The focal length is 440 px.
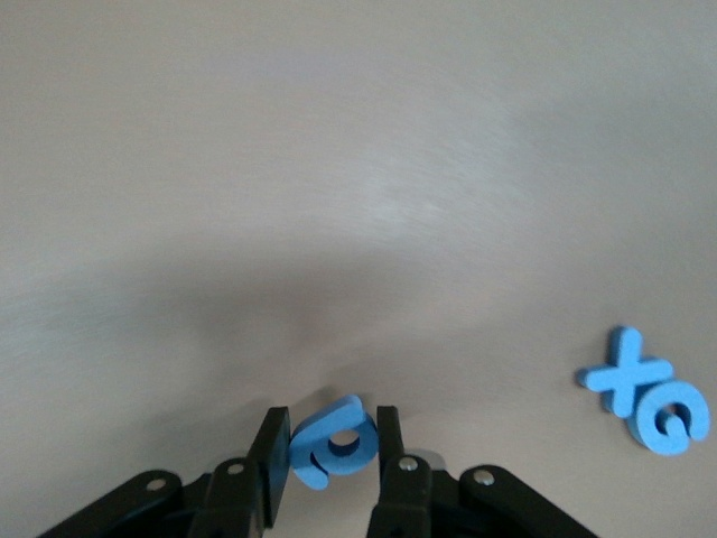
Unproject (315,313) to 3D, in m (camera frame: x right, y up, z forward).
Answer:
(-0.018, -0.017, 0.175)

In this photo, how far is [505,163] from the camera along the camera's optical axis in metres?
0.176

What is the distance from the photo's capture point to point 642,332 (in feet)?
0.608

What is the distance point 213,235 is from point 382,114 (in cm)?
8.2

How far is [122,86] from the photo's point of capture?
0.537ft

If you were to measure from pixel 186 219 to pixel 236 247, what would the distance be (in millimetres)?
22

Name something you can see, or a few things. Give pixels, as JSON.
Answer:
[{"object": "blue letter", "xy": [334, 441]}]

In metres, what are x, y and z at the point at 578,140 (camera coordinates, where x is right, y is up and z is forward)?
(0.090, 0.054, 0.177)

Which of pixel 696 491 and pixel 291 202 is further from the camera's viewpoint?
pixel 696 491

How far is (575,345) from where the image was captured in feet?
0.602

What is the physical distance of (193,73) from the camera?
0.165 meters

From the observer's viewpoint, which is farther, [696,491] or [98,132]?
[696,491]

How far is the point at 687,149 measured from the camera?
18.1 cm

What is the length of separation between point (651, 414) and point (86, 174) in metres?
0.248

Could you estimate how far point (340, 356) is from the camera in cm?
17.7

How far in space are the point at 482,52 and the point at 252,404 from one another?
16.9 centimetres

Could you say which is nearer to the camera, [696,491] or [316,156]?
[316,156]

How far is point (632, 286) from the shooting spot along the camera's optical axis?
183 mm
